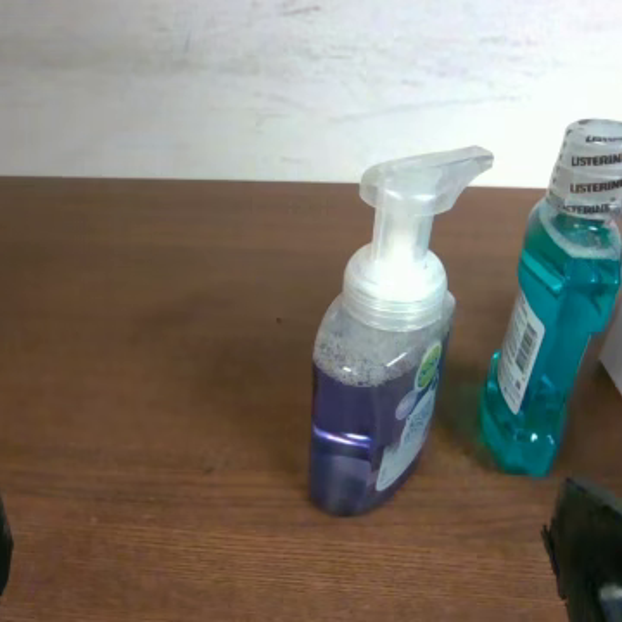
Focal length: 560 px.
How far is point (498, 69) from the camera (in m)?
0.541
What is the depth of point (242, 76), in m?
0.565
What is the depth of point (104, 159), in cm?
62.8
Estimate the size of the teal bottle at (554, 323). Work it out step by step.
Real size ≈ 17.3 cm
Endpoints: (514, 472), (610, 122)
Size in the image = √((610 − 514)² + (472 − 122)²) = 363 px
